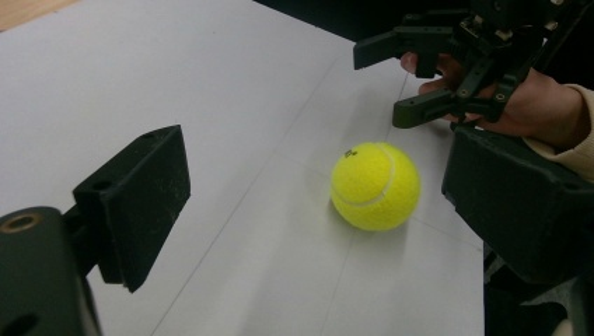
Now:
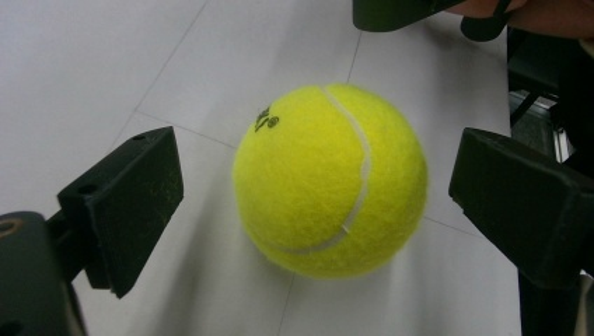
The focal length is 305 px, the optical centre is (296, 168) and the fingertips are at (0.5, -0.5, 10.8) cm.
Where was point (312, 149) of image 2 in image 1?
[371, 162]
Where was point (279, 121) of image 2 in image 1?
[357, 152]
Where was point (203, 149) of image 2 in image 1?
[307, 174]
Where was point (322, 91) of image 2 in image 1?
[375, 143]
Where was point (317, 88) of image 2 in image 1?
[372, 142]
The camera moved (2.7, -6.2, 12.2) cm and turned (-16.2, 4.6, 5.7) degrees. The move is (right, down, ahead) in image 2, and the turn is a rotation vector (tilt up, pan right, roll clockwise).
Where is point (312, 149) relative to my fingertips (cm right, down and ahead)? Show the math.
Match in image 1: (371, 162)
Lens distortion: small
With the camera's turn undone = (371, 162) rotated by (16.2, -4.6, -5.7) degrees = (343, 67)
Parallax in y = 67 - 149 = -82 px
Pixels from centre = 67 - 168 = -101 px
Depth = (focal length × move down - pixels from centre × move ahead) / parallax = (305 × (-6.2) - (-101) × 12.2) / (-82) = (-1891 - (-1232.2)) / (-82) = -658.8 / (-82) = 8.0 cm
Right of the camera = (x - centre x) × depth / focal length = (312 - 296) × 8.0 / 305 = 0.4 cm
Down from the camera = (y - centre y) × depth / focal length = (149 - 168) × 8.0 / 305 = -0.5 cm
Offset = (right, down, depth) - fingertips = (0.4, -0.5, 8.0) - (0.5, -0.5, 10.8) = (-0.1, 0.0, -2.8) cm
If I closed now, would that point be between the fingertips? maybe
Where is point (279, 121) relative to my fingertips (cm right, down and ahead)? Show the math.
Match in image 1: (357, 152)
Lens distortion: small
With the camera's turn undone = (357, 152) rotated by (16.2, -4.6, -5.7) degrees = (328, 57)
Parallax in y = 57 - 121 = -64 px
Pixels from centre = 57 - 168 = -111 px
Depth = (focal length × move down - pixels from centre × move ahead) / parallax = (305 × (-6.2) - (-111) × 12.2) / (-64) = (-1891 - (-1354.2)) / (-64) = -536.8 / (-64) = 8.4 cm
Right of the camera = (x - centre x) × depth / focal length = (279 - 296) × 8.4 / 305 = -0.5 cm
Down from the camera = (y - centre y) × depth / focal length = (121 - 168) × 8.4 / 305 = -1.3 cm
Offset = (right, down, depth) - fingertips = (-0.5, -1.3, 8.4) - (0.5, -0.5, 10.8) = (-1.0, -0.8, -2.4) cm
If I closed now, would that point be between the fingertips? maybe
